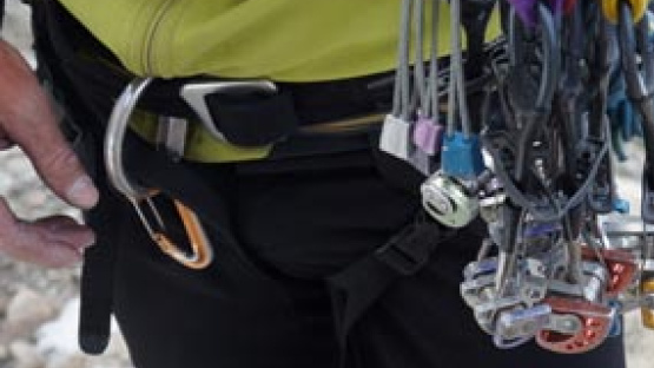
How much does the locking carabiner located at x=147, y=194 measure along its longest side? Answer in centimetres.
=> 11.3 centimetres end to end.
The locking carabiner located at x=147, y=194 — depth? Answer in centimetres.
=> I'd say 131.1 centimetres.
